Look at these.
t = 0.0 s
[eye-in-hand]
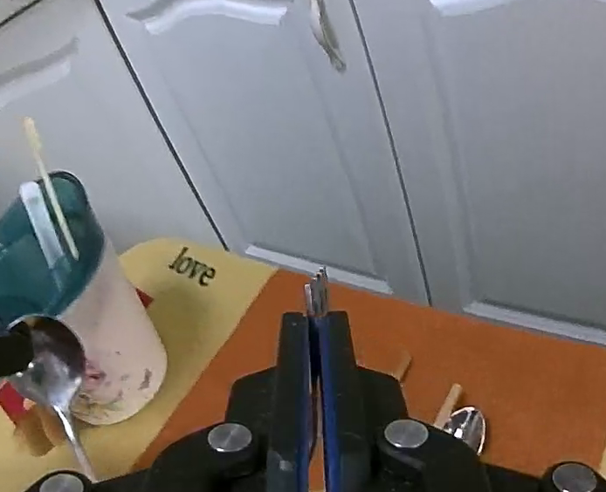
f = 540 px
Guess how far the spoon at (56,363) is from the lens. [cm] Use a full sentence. The estimated depth of the spoon at (56,363) from the camera is 22.2 cm.
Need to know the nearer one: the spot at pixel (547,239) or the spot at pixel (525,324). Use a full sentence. Checking the spot at pixel (547,239) against the spot at pixel (525,324), the one with less depth is the spot at pixel (547,239).
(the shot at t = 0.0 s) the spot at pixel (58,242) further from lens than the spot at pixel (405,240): nope
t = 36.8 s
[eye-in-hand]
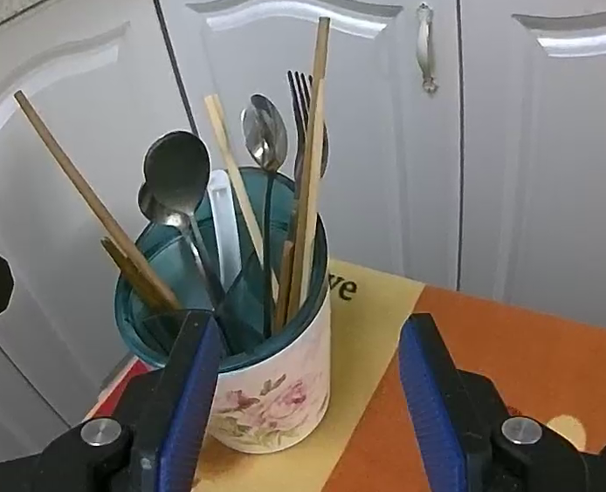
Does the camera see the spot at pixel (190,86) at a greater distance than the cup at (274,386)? yep
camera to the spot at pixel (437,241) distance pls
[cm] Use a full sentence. In camera coordinates, the spot at pixel (437,241) has a depth of 77.2 cm.
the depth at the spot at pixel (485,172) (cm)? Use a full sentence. Looking through the camera, the spot at pixel (485,172) is about 64.7 cm away.
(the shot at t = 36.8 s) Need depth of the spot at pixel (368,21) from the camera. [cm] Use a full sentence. The range from the camera to the spot at pixel (368,21) is 58.7 cm.
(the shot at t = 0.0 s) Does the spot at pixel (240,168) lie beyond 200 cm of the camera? nope
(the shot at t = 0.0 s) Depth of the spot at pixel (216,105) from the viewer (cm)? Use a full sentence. The range from the camera to the spot at pixel (216,105) is 78.5 cm.
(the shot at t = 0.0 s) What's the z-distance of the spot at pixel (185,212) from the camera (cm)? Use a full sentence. Seen from the camera, the spot at pixel (185,212) lies at a depth of 101.6 cm.
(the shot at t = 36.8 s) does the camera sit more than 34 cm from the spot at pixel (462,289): yep
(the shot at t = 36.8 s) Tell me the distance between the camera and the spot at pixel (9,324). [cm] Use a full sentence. The distance from the camera to the spot at pixel (9,324) is 65.8 cm.
